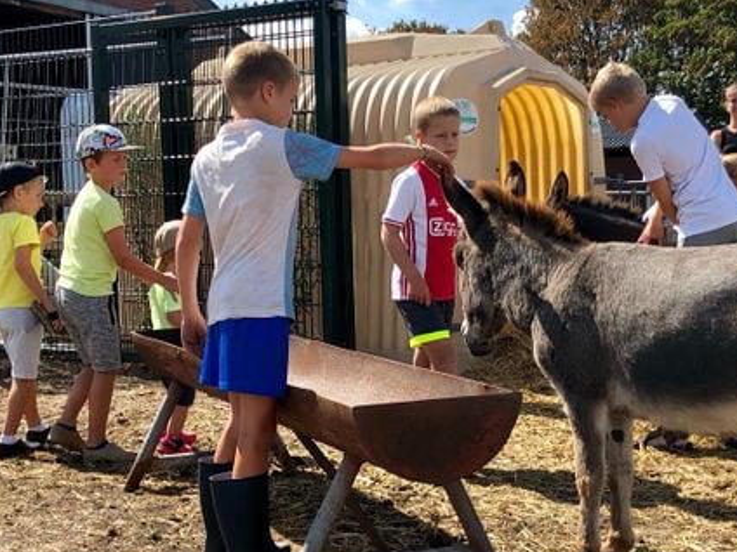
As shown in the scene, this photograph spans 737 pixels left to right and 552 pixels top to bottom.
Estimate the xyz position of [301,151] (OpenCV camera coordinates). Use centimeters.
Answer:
(-24, -46, 362)

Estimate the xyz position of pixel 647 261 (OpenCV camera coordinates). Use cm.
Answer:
(113, -6, 385)

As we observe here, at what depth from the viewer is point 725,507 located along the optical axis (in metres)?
4.68

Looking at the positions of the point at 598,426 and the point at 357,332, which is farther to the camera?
the point at 357,332

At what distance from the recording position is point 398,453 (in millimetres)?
3377

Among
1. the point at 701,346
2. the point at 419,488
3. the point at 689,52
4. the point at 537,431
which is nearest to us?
the point at 701,346

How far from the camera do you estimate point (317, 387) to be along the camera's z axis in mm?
4934

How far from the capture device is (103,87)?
8547mm

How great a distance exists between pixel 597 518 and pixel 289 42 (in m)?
5.13

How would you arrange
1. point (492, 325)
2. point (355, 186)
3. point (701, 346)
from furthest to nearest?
point (355, 186) > point (492, 325) > point (701, 346)

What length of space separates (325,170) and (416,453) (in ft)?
3.57

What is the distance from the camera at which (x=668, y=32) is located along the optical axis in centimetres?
3954

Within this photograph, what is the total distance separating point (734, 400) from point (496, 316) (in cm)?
124

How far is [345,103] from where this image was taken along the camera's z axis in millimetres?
7612

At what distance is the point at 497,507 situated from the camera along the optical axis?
482 cm

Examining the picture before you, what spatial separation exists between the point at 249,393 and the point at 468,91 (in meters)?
5.19

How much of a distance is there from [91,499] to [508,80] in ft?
16.8

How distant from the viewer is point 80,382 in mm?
6126

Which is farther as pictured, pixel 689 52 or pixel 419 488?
pixel 689 52

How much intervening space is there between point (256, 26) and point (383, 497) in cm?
432

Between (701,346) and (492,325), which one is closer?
(701,346)

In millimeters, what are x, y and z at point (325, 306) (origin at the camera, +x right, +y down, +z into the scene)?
(-326, 238, 7687)

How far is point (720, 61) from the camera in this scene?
127ft
